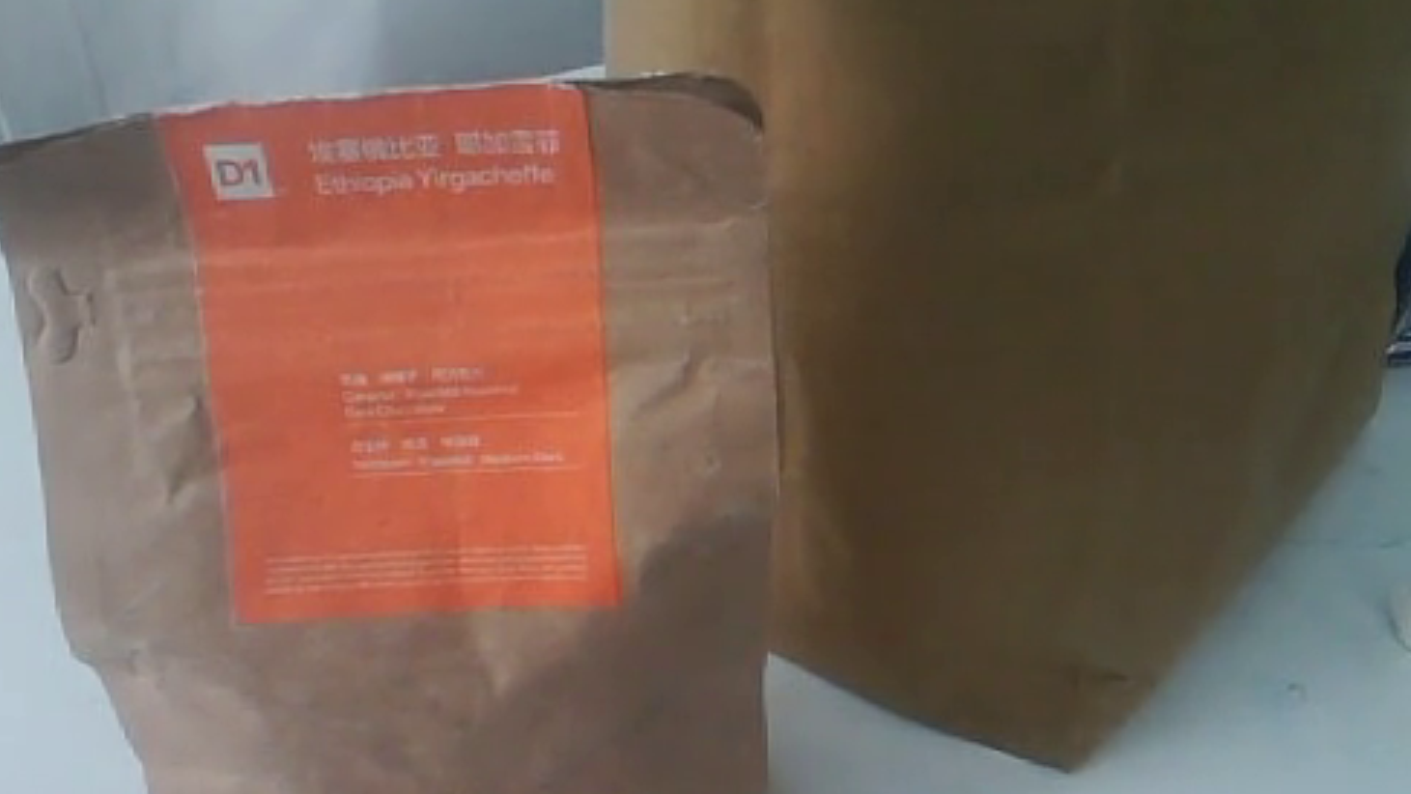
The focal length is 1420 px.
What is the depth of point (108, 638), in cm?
24.4
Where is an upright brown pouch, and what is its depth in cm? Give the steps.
Pixel: (412, 528)
Edge pixels: (54, 573), (770, 517)
Span in the image = √((770 - 54)² + (573 - 517)²) = 718 px
True span ≈ 12.1 cm
Distance from the camera = focal length × true span / span in the image = 1420 × 12.1 / 718 = 23.9 cm
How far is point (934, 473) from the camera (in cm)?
30.6
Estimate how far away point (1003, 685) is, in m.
0.337
